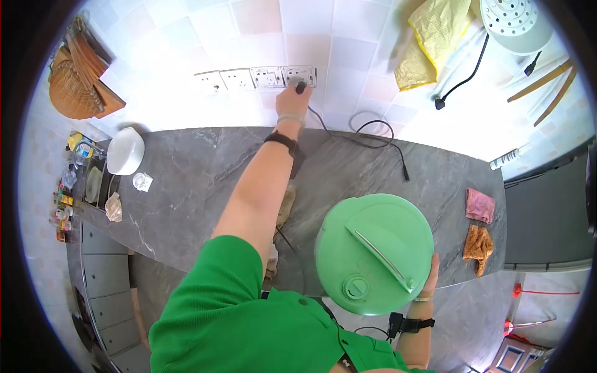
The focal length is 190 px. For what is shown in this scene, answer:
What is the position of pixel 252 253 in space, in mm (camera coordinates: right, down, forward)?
(-69, 77, 212)

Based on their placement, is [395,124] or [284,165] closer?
[284,165]

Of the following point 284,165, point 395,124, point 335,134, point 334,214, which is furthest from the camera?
point 335,134

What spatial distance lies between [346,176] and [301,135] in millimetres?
218

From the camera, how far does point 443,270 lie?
600mm

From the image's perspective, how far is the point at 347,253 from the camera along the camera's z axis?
358 mm

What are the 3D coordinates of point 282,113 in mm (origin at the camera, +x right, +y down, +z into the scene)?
(-65, -173, 414)

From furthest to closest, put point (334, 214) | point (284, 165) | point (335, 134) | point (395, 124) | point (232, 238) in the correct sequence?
point (335, 134) > point (395, 124) > point (334, 214) > point (284, 165) > point (232, 238)

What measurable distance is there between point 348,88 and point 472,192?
0.75 m

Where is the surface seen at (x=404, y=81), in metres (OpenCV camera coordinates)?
(0.208, -0.239, 0.340)

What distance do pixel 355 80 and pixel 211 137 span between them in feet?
1.99

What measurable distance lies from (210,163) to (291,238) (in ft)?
1.41

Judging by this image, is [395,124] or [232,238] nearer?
[232,238]

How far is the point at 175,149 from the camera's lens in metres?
0.70

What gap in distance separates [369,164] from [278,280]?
52.1cm

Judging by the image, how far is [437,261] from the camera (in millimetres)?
352

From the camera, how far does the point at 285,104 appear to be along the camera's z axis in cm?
40.4

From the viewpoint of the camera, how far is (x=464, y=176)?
70.1 centimetres

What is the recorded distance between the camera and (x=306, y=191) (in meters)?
0.65

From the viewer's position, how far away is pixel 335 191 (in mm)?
659

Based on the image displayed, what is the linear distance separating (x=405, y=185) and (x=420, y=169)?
0.12m

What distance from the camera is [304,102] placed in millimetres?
409
